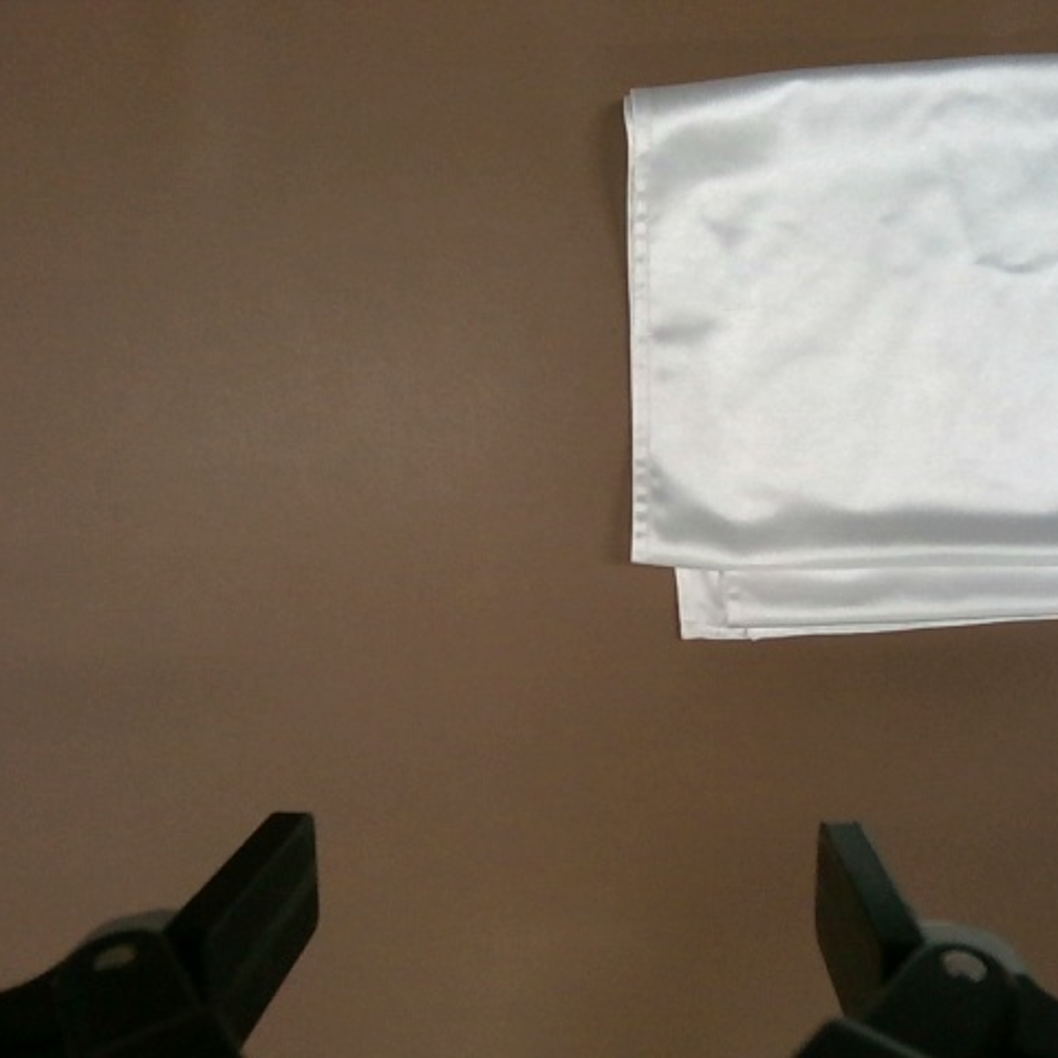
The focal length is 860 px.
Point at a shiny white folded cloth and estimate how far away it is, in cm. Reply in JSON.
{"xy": [968, 309], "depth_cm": 55.5}
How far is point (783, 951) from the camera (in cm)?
59.8
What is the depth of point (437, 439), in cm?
57.5
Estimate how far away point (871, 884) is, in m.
0.13
